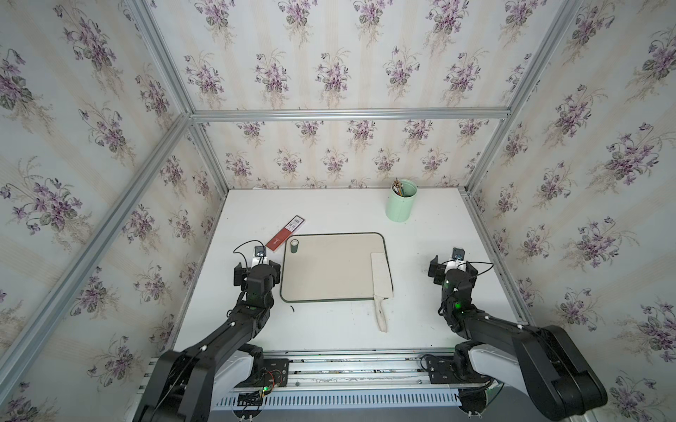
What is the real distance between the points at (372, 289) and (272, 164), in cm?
70.0
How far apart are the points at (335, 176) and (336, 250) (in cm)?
39.0
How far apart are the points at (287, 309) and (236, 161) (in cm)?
69.1
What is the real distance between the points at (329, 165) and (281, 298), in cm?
61.3
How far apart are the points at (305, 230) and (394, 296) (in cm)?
44.7
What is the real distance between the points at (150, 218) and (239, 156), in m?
0.462
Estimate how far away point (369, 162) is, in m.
1.169
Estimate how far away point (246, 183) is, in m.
1.246
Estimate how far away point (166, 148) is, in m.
0.803
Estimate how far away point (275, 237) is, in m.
1.039
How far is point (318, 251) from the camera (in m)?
1.003
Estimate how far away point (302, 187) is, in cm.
126.5
